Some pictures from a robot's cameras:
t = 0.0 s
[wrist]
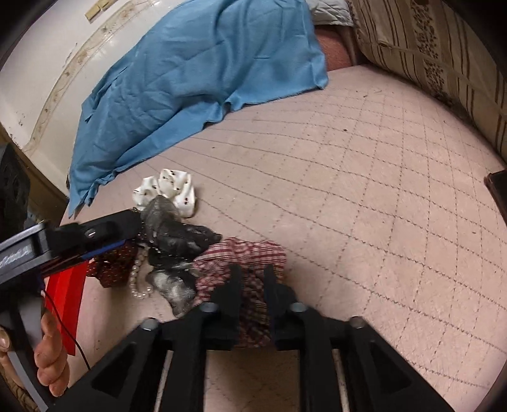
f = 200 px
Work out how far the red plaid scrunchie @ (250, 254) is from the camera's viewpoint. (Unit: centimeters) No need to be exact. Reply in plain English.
Depth: 13 centimeters.
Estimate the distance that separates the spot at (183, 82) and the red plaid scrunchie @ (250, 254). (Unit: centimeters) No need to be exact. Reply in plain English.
I'd say 42 centimeters.
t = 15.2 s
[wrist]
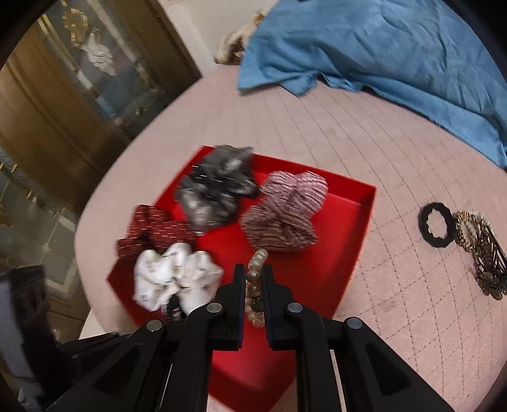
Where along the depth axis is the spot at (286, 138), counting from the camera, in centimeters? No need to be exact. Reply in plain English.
27 centimeters, roughly.
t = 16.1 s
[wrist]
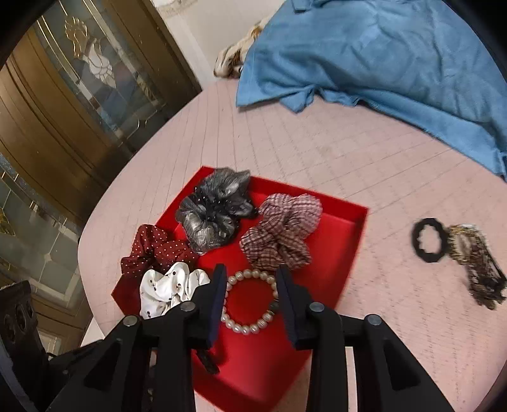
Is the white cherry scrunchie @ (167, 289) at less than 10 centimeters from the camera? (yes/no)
no
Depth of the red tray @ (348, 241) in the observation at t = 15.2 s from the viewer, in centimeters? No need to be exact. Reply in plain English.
It's roughly 17 centimeters from the lens.
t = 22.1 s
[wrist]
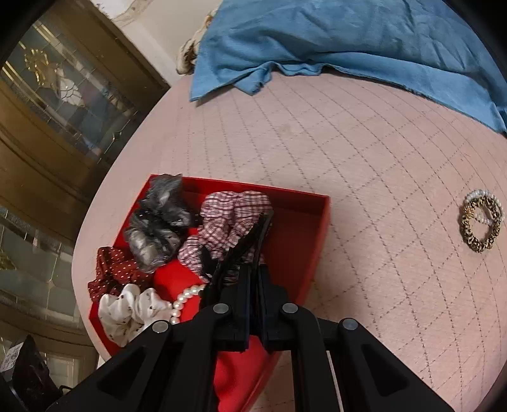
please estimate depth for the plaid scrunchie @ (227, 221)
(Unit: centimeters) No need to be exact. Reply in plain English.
Around 16 centimeters.
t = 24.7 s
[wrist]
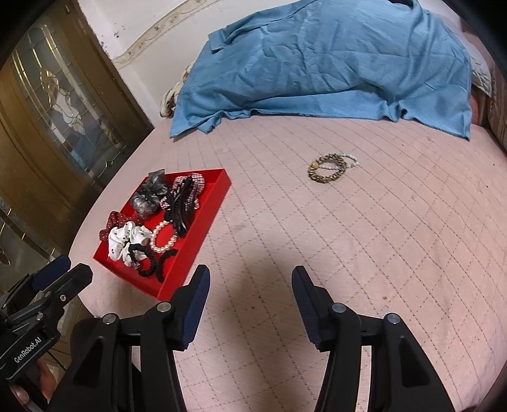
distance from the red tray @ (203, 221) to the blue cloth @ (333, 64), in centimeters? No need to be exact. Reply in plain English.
That's roughly 47 centimeters.
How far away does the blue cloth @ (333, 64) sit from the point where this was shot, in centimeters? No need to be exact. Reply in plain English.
It's 32 centimeters away.
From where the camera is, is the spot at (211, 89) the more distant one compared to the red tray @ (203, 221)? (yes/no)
yes
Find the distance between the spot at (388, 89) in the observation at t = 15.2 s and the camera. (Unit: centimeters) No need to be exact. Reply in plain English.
Roughly 25 centimeters.
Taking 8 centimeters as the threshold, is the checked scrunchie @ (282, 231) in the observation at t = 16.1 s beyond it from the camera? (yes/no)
yes
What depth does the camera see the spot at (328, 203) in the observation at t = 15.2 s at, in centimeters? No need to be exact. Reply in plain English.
20 centimeters.
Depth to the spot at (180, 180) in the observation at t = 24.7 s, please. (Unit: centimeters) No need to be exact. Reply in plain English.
35 centimeters from the camera.
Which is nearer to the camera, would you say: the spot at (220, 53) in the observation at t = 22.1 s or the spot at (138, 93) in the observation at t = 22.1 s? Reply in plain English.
That's the spot at (220, 53) in the observation at t = 22.1 s.
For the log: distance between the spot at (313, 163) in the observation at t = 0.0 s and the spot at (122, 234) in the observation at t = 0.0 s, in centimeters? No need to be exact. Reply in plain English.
Somewhere around 20 centimeters.
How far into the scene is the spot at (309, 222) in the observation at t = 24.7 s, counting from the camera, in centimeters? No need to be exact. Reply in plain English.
Estimated at 25 centimeters.
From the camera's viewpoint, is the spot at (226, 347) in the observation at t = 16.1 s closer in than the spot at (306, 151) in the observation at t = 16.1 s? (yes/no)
yes
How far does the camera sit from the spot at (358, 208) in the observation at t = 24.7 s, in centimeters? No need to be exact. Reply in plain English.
Looks like 24 centimeters.
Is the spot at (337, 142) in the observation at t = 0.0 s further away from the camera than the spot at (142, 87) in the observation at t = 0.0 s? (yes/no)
no
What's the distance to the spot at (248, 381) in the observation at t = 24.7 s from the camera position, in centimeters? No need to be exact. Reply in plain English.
Around 15 centimeters.
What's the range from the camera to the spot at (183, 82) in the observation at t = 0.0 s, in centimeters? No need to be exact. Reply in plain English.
About 34 centimeters.
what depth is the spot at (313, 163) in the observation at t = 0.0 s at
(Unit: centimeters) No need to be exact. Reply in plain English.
The camera is 21 centimeters from the spot at (313, 163) in the observation at t = 0.0 s.
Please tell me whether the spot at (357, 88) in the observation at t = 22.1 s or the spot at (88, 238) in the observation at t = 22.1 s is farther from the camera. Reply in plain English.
The spot at (88, 238) in the observation at t = 22.1 s is farther.
